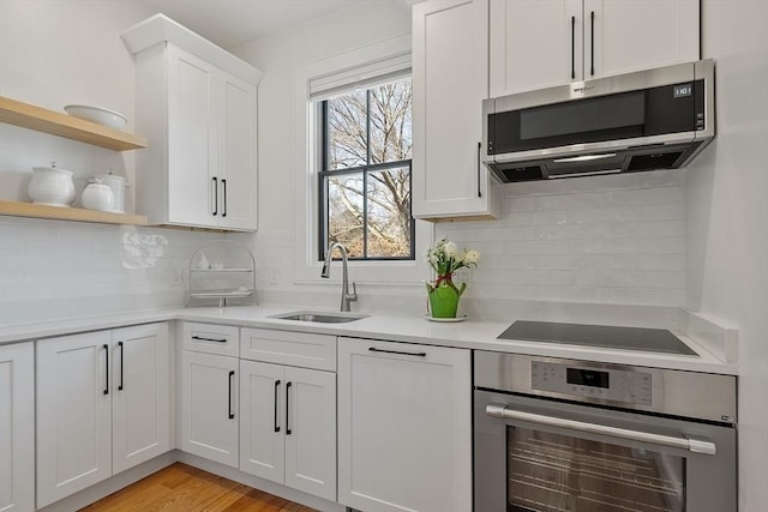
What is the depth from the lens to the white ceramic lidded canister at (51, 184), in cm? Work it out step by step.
Edge pixels: (27, 187), (74, 187)
True size parallel to the image plane ≈ 23.9 cm
Size in pixels = 74 - 27 = 47 px
Focal length ≈ 410 px
Depth = focal length * true size / size in pixels = 410 * 23.9 / 47 = 208.5 cm
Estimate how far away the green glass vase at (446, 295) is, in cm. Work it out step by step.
Edge pixels: (446, 277), (446, 319)
True size parallel to the image plane ≈ 21.6 cm
Size in pixels = 319 - 277 = 42 px
Depth = focal length * true size / size in pixels = 410 * 21.6 / 42 = 210.9 cm
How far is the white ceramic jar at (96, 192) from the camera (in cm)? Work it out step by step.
Edge pixels: (97, 178), (97, 211)
True size parallel to the image plane ≈ 18.0 cm
Size in pixels = 211 - 178 = 33 px
Depth = focal length * true size / size in pixels = 410 * 18.0 / 33 = 223.6 cm
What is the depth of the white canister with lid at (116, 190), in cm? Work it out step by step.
Edge pixels: (102, 173), (124, 213)
True size parallel to the image plane ≈ 26.4 cm
Size in pixels = sqrt((124 - 102)^2 + (213 - 173)^2) = 46 px
Depth = focal length * true size / size in pixels = 410 * 26.4 / 46 = 235.3 cm
